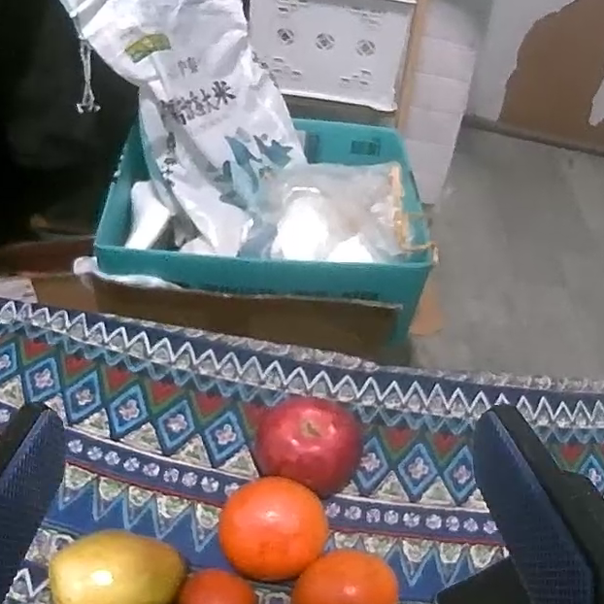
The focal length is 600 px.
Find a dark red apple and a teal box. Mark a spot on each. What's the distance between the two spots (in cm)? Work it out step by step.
Dark red apple: at (310, 442), depth ≈ 36.6 cm
Teal box: at (332, 144), depth ≈ 79.3 cm
Offset across the image ≈ 27.5 cm
Depth offset = 79.3 - 36.6 = 42.7 cm
Straight-line distance = √(offset across the image² + depth offset²) = √(27.5² + 42.7²) = 50.8 cm
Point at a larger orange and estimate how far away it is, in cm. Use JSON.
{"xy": [273, 529], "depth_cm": 32.4}
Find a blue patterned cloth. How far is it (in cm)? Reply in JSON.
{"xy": [127, 411], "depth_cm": 42.7}
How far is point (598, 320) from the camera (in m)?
1.083
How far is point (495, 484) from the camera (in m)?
0.100
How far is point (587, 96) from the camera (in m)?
1.544
